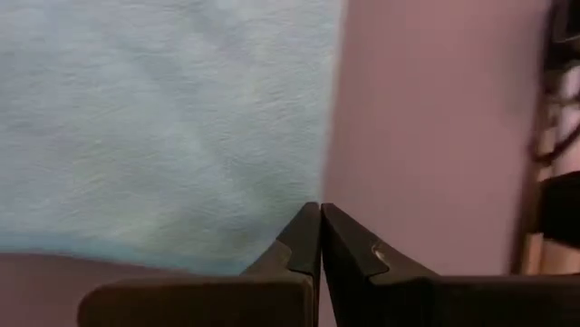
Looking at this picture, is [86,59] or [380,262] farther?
[86,59]

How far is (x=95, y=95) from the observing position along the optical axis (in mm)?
103

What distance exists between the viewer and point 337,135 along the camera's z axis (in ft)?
0.48

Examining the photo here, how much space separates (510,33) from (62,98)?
0.27 meters

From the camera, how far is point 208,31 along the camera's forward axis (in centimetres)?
11.5

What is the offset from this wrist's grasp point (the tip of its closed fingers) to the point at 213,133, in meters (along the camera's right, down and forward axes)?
(-0.041, -0.032, 0.004)

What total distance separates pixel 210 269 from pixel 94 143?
6.1 centimetres

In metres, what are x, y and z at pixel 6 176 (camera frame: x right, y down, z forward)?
(-0.091, 0.003, 0.093)

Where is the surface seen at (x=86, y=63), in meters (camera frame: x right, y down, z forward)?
(-0.073, -0.036, 0.102)

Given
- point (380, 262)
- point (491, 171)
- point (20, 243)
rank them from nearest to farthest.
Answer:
point (380, 262), point (20, 243), point (491, 171)

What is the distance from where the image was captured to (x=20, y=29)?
0.10 metres

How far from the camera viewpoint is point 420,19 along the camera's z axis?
0.17 metres

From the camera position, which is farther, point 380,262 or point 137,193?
point 137,193

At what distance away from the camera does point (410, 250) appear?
0.16 m

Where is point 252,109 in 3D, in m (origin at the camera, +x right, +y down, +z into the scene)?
(-0.016, -0.023, 0.119)

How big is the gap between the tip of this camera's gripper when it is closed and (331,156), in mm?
43

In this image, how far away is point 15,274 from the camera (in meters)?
0.10

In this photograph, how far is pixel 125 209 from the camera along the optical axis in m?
0.10

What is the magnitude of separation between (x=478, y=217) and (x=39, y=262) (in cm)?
22.0

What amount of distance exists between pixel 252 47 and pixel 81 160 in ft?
0.25

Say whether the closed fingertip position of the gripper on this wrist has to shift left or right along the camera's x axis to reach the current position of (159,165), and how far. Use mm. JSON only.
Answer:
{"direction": "left", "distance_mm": 59}

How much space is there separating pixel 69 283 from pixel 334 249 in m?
0.09

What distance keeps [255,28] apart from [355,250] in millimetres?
98

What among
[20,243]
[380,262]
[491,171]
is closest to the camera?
[380,262]

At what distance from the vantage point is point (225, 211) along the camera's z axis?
113 millimetres

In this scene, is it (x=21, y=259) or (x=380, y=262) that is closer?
(x=380, y=262)

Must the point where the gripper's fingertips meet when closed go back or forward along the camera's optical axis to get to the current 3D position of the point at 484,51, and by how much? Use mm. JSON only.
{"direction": "forward", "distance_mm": 86}
